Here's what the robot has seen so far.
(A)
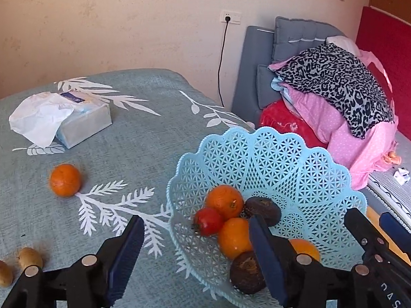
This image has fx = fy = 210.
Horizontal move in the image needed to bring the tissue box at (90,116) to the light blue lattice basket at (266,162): right.
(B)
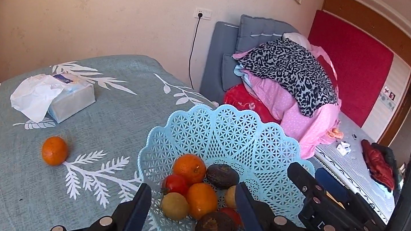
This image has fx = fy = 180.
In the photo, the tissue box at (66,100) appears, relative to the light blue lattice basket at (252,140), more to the left.
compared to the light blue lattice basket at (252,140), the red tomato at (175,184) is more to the left in this shot.
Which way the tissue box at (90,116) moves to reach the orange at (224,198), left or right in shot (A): right.
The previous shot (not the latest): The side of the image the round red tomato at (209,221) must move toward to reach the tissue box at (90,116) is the left.
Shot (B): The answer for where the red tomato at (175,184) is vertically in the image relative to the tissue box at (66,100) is down.
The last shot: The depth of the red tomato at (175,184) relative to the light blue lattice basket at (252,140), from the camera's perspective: closer.
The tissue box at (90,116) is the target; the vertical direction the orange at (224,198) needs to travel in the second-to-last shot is up.
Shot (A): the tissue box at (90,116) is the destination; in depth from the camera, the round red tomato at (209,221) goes farther
